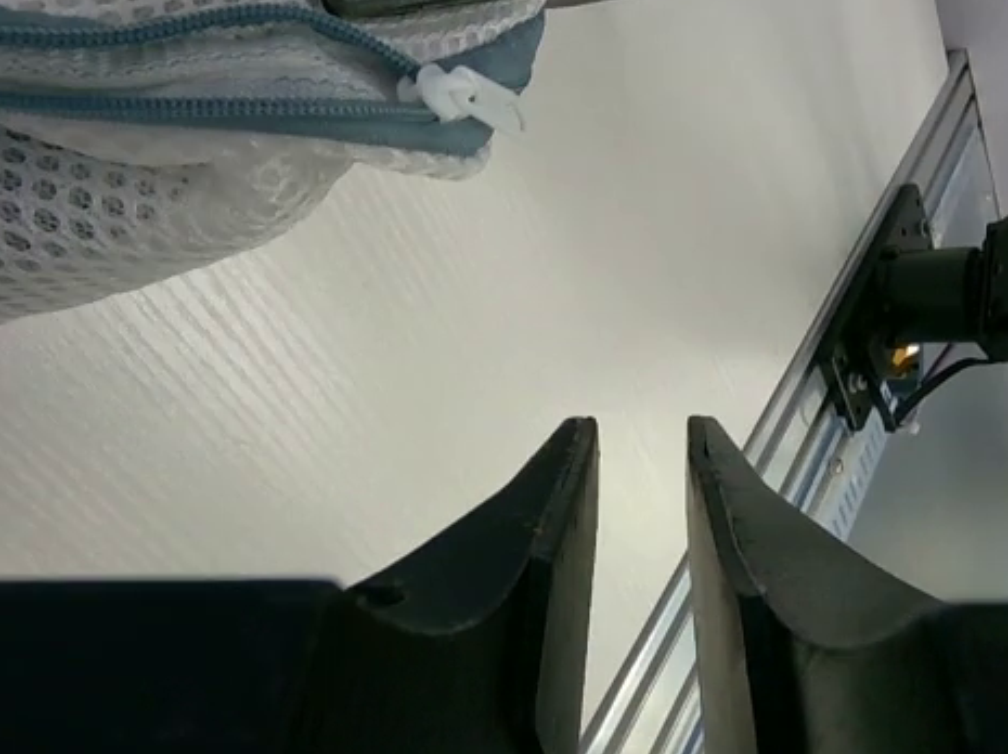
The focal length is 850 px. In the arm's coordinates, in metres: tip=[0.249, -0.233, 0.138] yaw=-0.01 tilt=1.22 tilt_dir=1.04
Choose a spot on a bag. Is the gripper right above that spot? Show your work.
Bag: pixel (148, 92)
Going straight down, the gripper lands at: (250, 426)
Gap right in the image ≈ -0.069 m
Gap up in the image ≈ 0.049 m
Image right, in the arm's axes = (cos(yaw), sin(yaw)) = (cos(-0.01), sin(-0.01)) = (1.000, -0.010)
Image up, in the arm's axes = (-sin(yaw), cos(yaw)) = (0.010, 1.000)
Move = gap right × image right + gap up × image up = -0.069 × (1.000, -0.010) + 0.049 × (0.010, 1.000) = (-0.069, 0.050) m
Target = tip + move = (0.249, -0.233) + (-0.069, 0.050) = (0.180, -0.183) m
Length of the move = √((-0.069)² + 0.050²) = 0.085 m
Lined up (within 0.02 m)? 0.085 ≥ 0.02, so no
